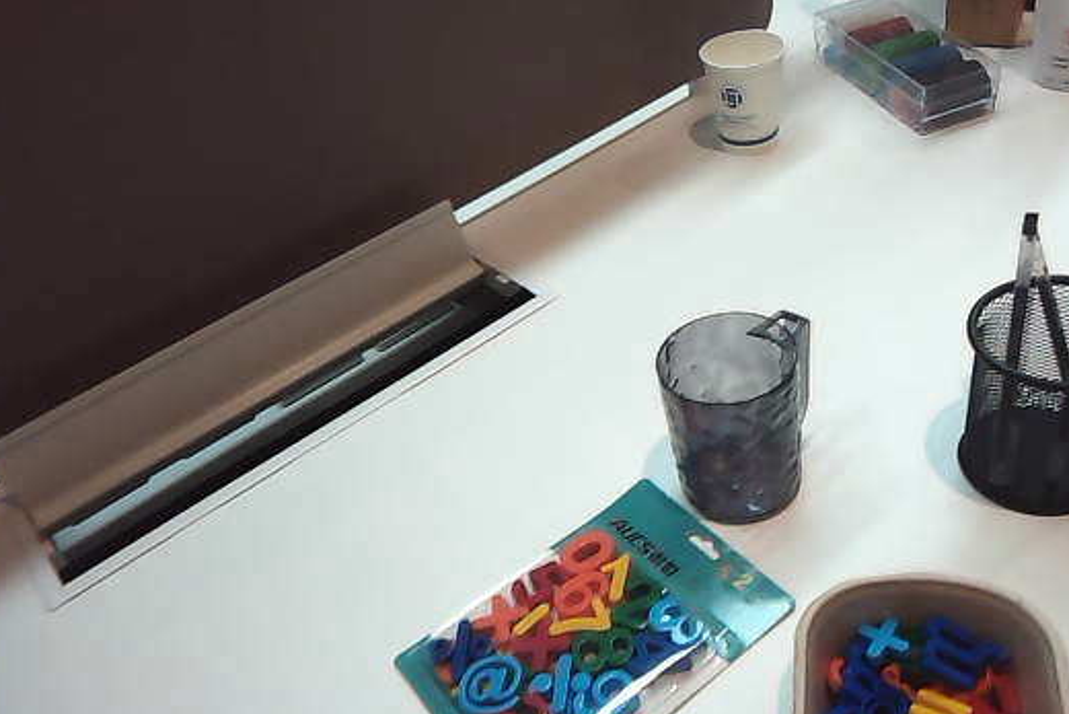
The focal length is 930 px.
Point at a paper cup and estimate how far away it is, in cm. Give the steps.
Pixel: (743, 60)
Edges: (741, 31), (741, 147)
Apparent span = 147 - 31 = 116 px
Real span ~ 9.8 cm
Distance from the camera = focal length * real span / apparent span = 930 * 9.8 / 116 = 78.6 cm
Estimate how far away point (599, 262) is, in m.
0.75
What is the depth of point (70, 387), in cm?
65.5
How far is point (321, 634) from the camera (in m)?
0.52
